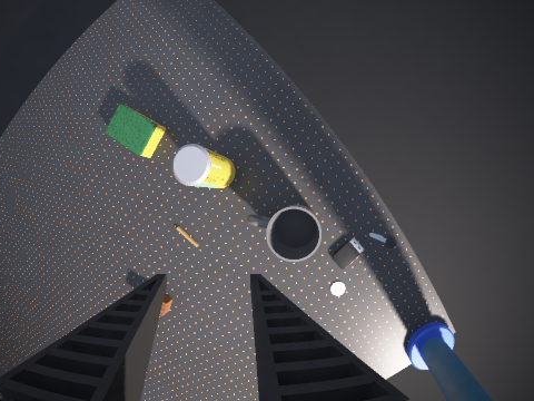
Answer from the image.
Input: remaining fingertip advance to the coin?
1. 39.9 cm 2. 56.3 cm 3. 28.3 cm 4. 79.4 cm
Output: 3.
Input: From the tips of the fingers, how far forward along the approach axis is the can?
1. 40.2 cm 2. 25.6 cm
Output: 2.
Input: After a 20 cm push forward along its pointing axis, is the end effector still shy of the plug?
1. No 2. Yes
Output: 2.
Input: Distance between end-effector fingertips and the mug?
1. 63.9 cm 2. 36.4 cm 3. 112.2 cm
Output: 2.
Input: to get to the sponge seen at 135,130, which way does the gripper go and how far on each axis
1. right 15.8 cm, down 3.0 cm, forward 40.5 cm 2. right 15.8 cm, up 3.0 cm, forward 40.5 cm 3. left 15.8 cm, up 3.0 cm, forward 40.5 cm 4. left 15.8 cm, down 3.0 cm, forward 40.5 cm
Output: 3.
